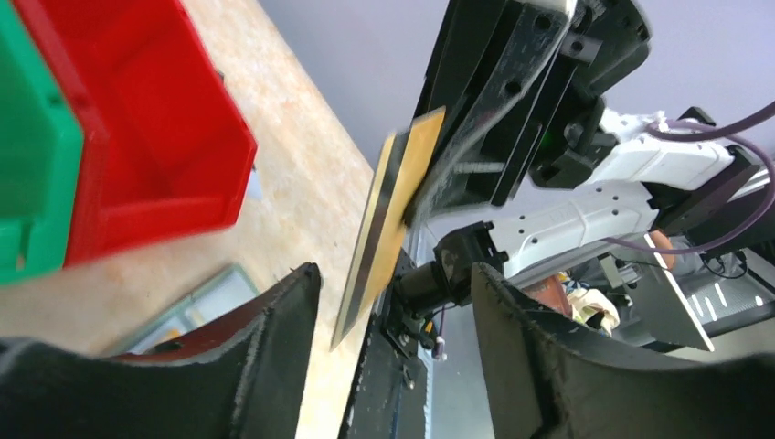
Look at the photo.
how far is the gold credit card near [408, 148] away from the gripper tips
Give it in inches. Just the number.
1.9

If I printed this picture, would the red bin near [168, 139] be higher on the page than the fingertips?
yes

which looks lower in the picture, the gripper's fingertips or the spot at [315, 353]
the spot at [315, 353]

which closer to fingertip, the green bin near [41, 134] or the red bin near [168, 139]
green bin

